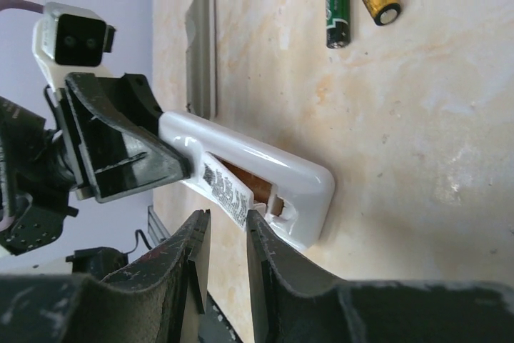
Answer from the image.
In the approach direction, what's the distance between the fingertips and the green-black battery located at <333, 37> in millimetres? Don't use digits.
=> sixty-three millimetres
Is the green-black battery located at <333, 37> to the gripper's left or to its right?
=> right
